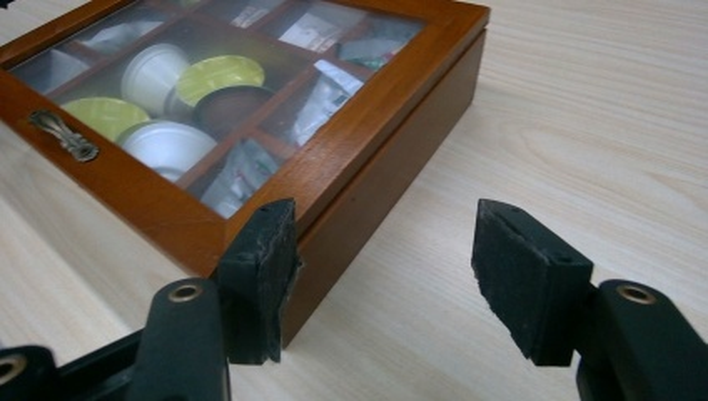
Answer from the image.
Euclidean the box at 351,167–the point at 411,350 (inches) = 3.3
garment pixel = no garment visible
